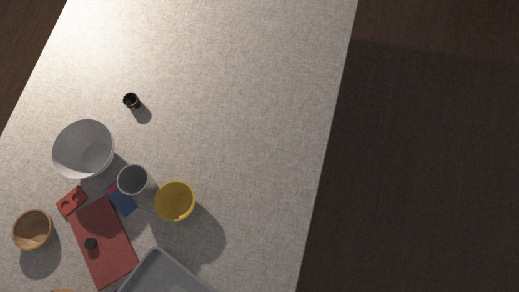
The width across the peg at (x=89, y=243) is 0.028 metres.
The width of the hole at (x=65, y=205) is 0.023 metres.
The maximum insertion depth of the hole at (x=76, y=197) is 0.006 metres.
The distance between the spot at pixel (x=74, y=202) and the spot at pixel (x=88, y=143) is 0.161 metres.
